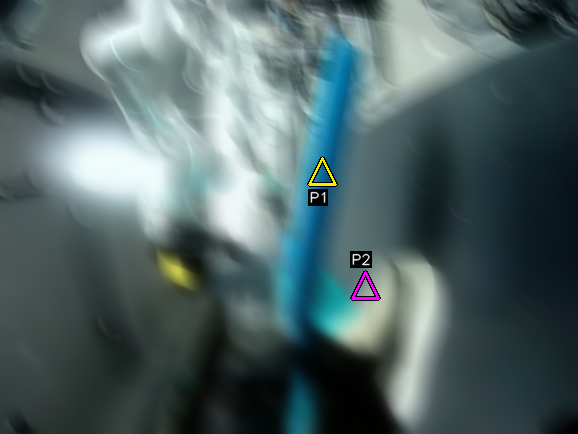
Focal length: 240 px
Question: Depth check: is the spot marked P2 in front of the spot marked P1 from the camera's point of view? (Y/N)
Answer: N

